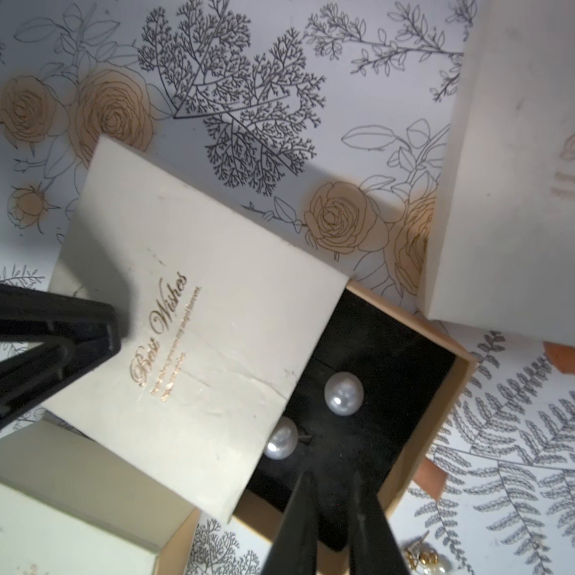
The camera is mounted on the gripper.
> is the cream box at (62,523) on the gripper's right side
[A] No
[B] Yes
[A]
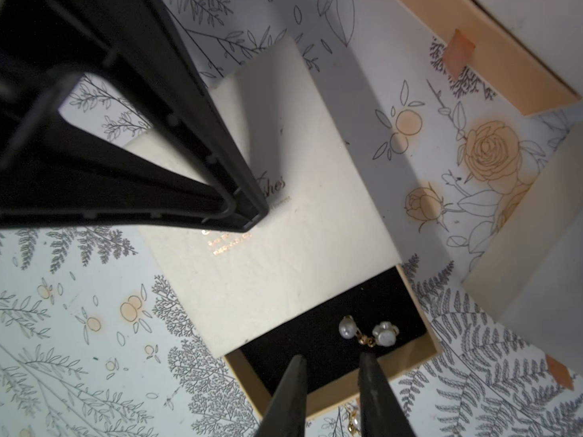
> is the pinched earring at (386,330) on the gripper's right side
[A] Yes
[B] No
[A]
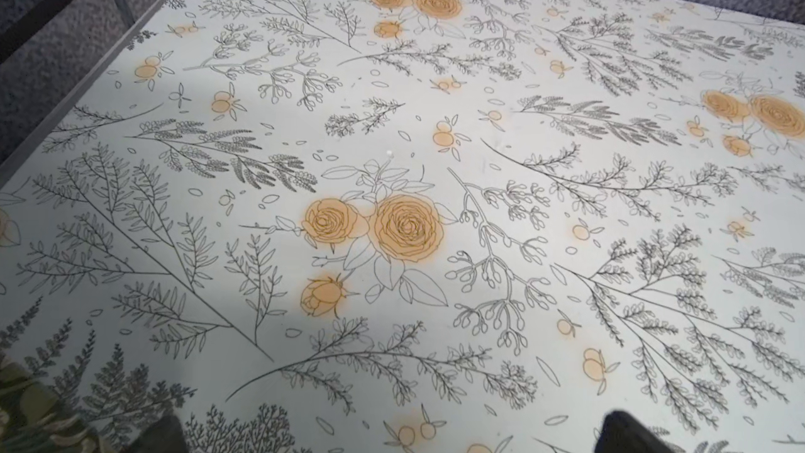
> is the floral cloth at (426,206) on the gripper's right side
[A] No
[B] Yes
[B]
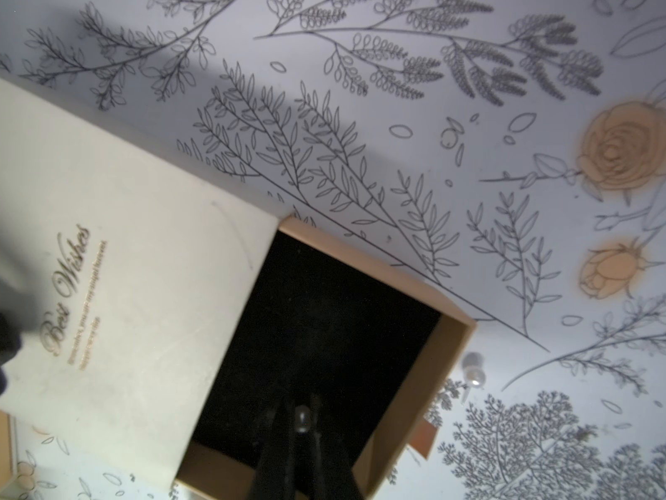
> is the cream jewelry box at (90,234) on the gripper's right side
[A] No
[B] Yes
[A]
